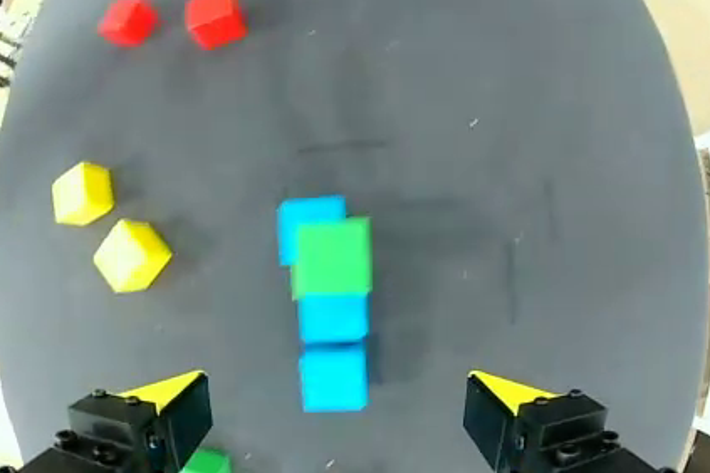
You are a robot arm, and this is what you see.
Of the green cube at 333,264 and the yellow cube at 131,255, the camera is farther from the yellow cube.
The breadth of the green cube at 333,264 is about 0.03 m.
